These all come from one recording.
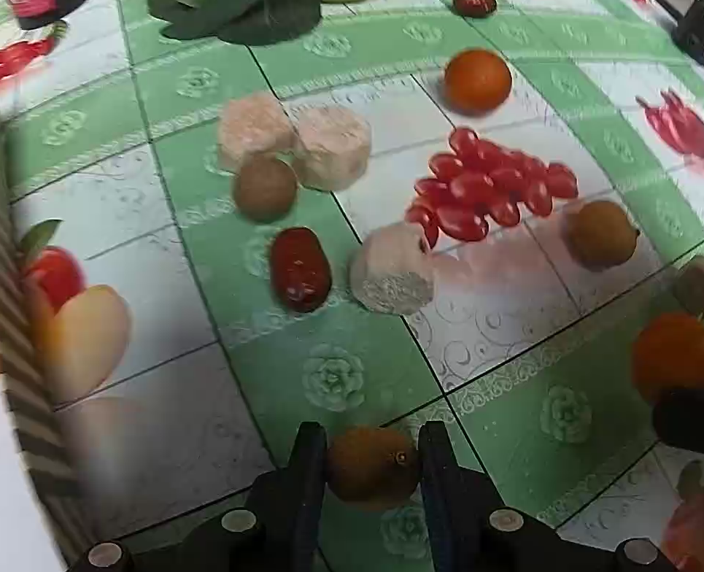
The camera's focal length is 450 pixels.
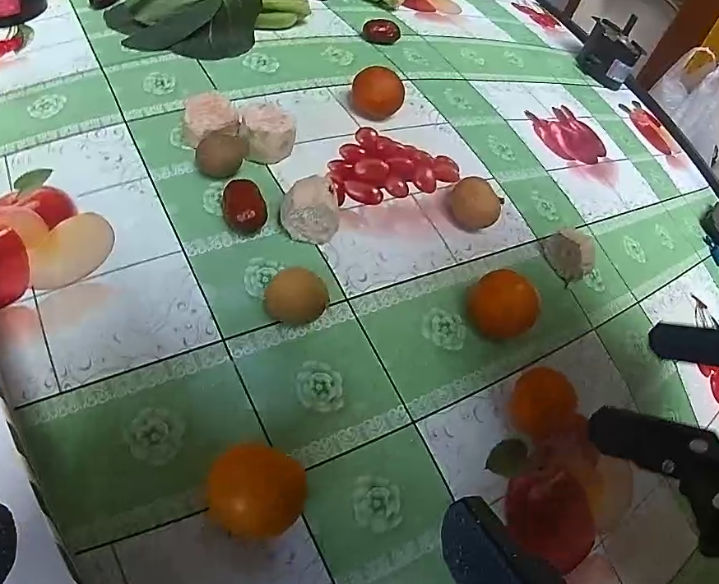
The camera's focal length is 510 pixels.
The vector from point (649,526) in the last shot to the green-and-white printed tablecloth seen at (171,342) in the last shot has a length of 255 millimeters.
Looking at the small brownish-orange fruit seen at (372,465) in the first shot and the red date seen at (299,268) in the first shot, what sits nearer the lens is the small brownish-orange fruit.
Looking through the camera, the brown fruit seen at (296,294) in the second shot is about 198 millimeters away.
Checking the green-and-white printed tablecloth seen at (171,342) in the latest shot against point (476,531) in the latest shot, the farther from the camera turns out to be the green-and-white printed tablecloth seen at (171,342) in the latest shot.
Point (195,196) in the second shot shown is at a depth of 229 millimeters.
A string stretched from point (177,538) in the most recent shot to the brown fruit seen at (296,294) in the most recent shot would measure 102 millimeters.
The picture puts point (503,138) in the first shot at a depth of 194 millimeters.
